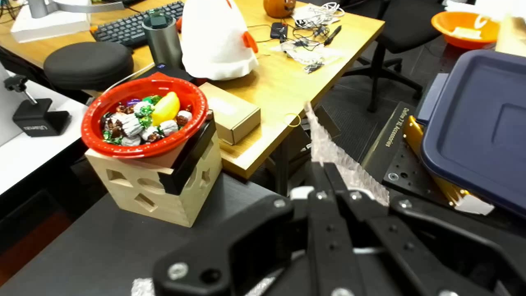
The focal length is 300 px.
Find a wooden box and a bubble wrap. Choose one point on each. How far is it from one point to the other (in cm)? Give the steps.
Wooden box: at (159, 186), depth ≈ 45.4 cm
Bubble wrap: at (327, 153), depth ≈ 16.9 cm
Difference in the image plane ≈ 20.2 cm
Depth difference = 45.4 - 16.9 = 28.5 cm
Total distance = sqrt(difference in the image plane^2 + depth difference^2) = sqrt(20.2^2 + 28.5^2) = 34.9 cm
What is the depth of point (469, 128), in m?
0.430
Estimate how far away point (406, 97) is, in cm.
190.4
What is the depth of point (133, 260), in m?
0.465
